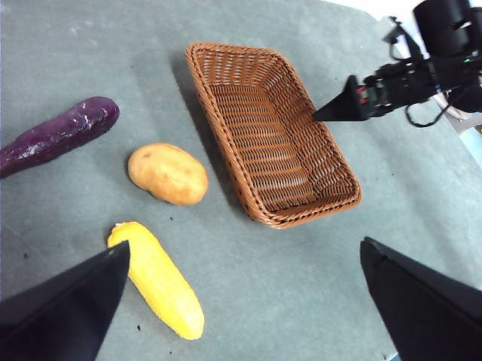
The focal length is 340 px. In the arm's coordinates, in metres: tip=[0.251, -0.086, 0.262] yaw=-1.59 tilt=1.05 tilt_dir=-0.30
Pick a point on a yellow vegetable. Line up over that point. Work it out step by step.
Yellow vegetable: pixel (168, 293)
Spot straight below the gripper: (128, 357)
Offset right in the image: about 0.020 m
Offset up in the image: about 0.048 m
Image right, in the arm's axes = (cos(yaw), sin(yaw)) = (cos(-1.59), sin(-1.59)) = (-0.019, -1.000)
Image up, in the arm's axes = (-sin(yaw), cos(yaw)) = (1.000, -0.019)
Move = offset right * image right + offset up * image up = 0.020 * (-0.019, -1.000) + 0.048 * (1.000, -0.019) = (0.048, -0.021) m
New position = tip + move = (0.251, -0.086) + (0.048, -0.021) = (0.299, -0.107) m
Length of the move = sqrt(0.048^2 + (-0.021)^2) = 0.052 m
Lined up to begin with (within 0.02 m)? 0.052 >= 0.02, so no
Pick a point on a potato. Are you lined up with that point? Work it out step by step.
Potato: pixel (163, 169)
Spot straight below the gripper: (128, 357)
Offset right in the image: about -0.008 m (measured parallel to the ground, though from here the point appears right of the landing spot)
Offset up in the image: about 0.175 m
Image right, in the arm's axes = (cos(yaw), sin(yaw)) = (cos(-1.59), sin(-1.59)) = (-0.019, -1.000)
Image up, in the arm's axes = (-sin(yaw), cos(yaw)) = (1.000, -0.019)
Move = offset right * image right + offset up * image up = -0.008 * (-0.019, -1.000) + 0.175 * (1.000, -0.019) = (0.175, 0.005) m
New position = tip + move = (0.251, -0.086) + (0.175, 0.005) = (0.426, -0.081) m
Length of the move = sqrt(0.175^2 + 0.005^2) = 0.175 m
Lined up (within 0.02 m)? 0.175 >= 0.02, so no
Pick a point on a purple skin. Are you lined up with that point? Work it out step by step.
Purple skin: pixel (94, 116)
Spot straight below the gripper: (128, 357)
Offset right in the image: about -0.091 m
Offset up in the image: about 0.229 m
Image right, in the arm's axes = (cos(yaw), sin(yaw)) = (cos(-1.59), sin(-1.59)) = (-0.019, -1.000)
Image up, in the arm's axes = (-sin(yaw), cos(yaw)) = (1.000, -0.019)
Move = offset right * image right + offset up * image up = -0.091 * (-0.019, -1.000) + 0.229 * (1.000, -0.019) = (0.231, 0.087) m
New position = tip + move = (0.251, -0.086) + (0.231, 0.087) = (0.482, 0.001) m
Length of the move = sqrt(0.231^2 + 0.087^2) = 0.247 m
Lined up (within 0.02 m)? 0.247 >= 0.02, so no
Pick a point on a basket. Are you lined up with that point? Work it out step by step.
Basket: pixel (294, 178)
Spot straight below the gripper: (128, 357)
Offset right in the image: about 0.198 m
Offset up in the image: about 0.260 m
Image right, in the arm's axes = (cos(yaw), sin(yaw)) = (cos(-1.59), sin(-1.59)) = (-0.019, -1.000)
Image up, in the arm's axes = (-sin(yaw), cos(yaw)) = (1.000, -0.019)
Move = offset right * image right + offset up * image up = 0.198 * (-0.019, -1.000) + 0.260 * (1.000, -0.019) = (0.256, -0.203) m
New position = tip + move = (0.251, -0.086) + (0.256, -0.203) = (0.507, -0.289) m
Length of the move = sqrt(0.256^2 + (-0.203)^2) = 0.327 m
Lined up (within 0.02 m)? 0.327 >= 0.02, so no
